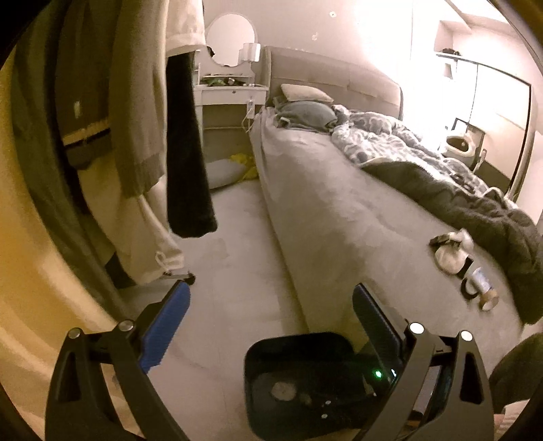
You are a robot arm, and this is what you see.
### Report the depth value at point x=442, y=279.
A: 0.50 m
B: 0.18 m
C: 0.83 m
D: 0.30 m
D

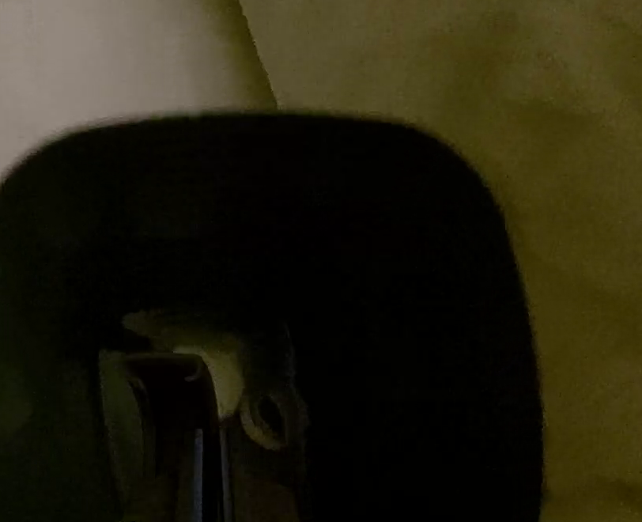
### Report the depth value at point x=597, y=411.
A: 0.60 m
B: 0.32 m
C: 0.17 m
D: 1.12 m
C

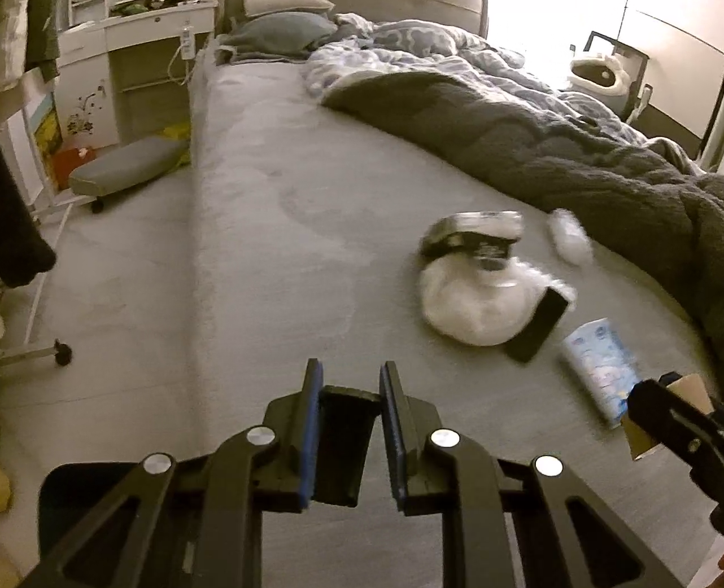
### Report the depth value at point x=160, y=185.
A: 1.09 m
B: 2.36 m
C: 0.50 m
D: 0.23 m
A

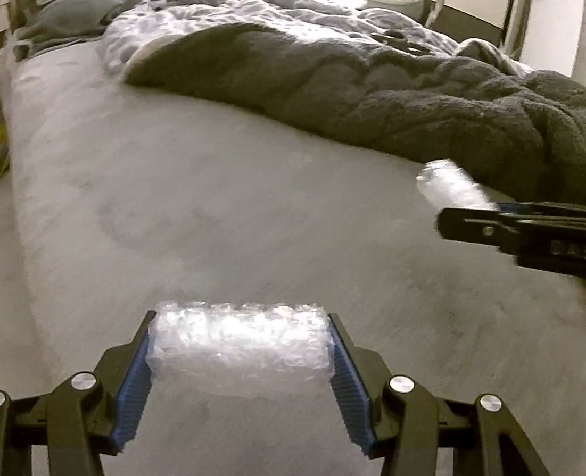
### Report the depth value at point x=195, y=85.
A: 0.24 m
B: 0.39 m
B

